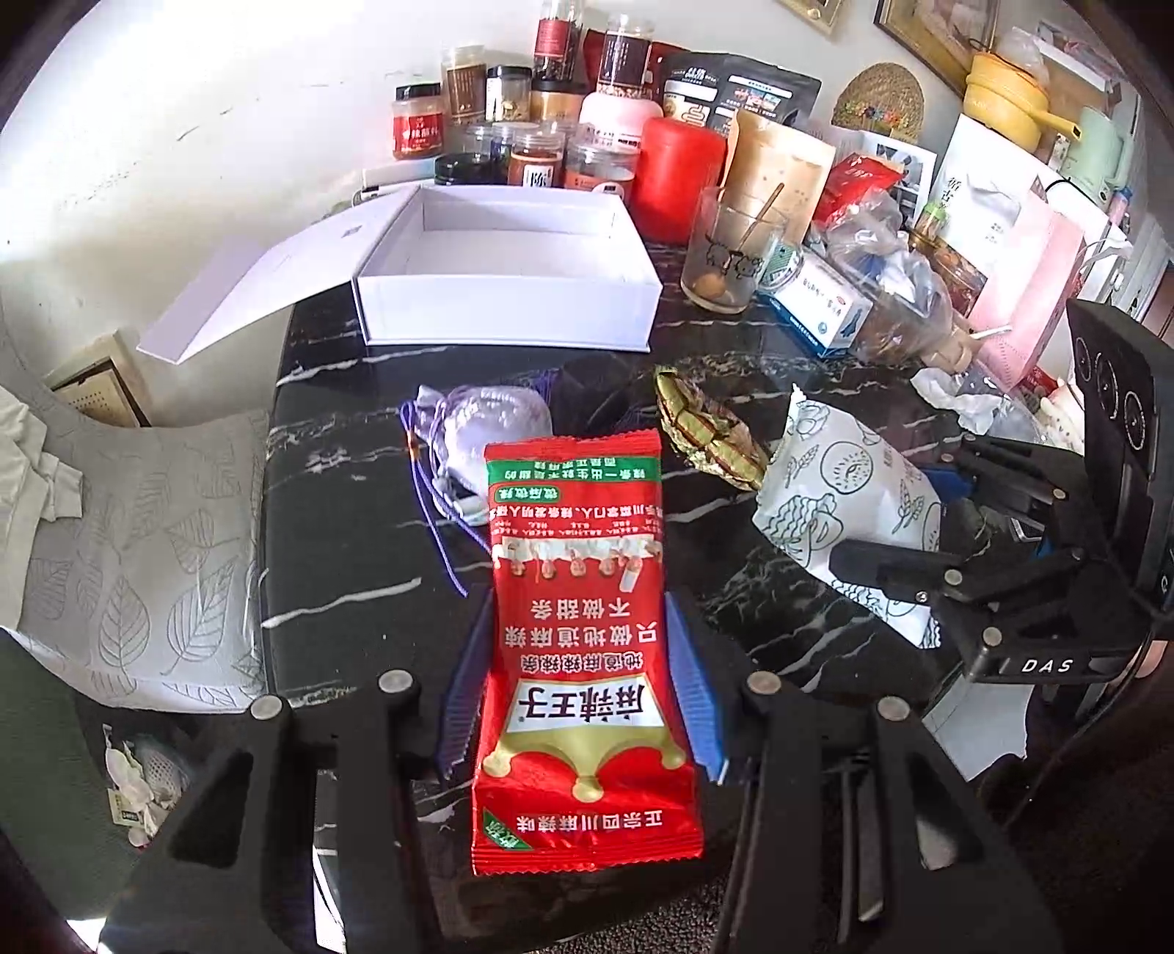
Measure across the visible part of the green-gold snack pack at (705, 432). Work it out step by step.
True size ≈ 3.7 cm
Edges: (684, 456), (727, 408)
Size in the image = √((727 - 684)² + (456 - 408)²) = 64 px
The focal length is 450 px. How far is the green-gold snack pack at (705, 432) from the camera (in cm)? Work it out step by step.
Depth = focal length · true size / size in the image = 450 · 3.7 / 64 = 26.0 cm
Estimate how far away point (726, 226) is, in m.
0.341
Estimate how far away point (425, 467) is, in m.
0.228
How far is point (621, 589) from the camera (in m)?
0.122
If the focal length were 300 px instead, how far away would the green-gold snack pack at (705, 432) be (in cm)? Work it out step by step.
Depth = focal length · true size / size in the image = 300 · 3.7 / 64 = 17.3 cm
